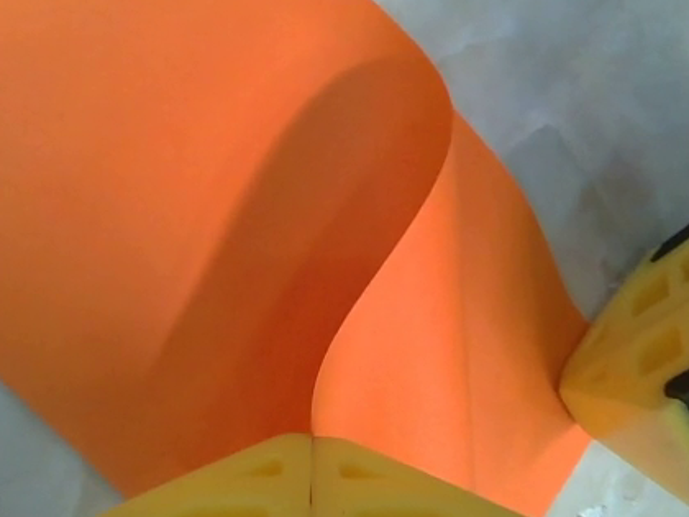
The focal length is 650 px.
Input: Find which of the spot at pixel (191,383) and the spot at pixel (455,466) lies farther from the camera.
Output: The spot at pixel (455,466) is more distant.
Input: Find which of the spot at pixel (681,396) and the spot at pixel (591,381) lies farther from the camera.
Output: The spot at pixel (591,381) is more distant.
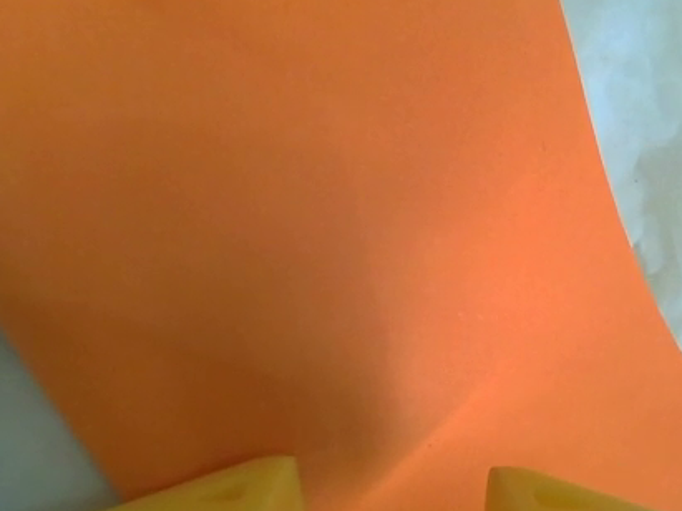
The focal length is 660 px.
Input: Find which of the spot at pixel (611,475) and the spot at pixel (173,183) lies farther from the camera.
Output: The spot at pixel (611,475) is more distant.
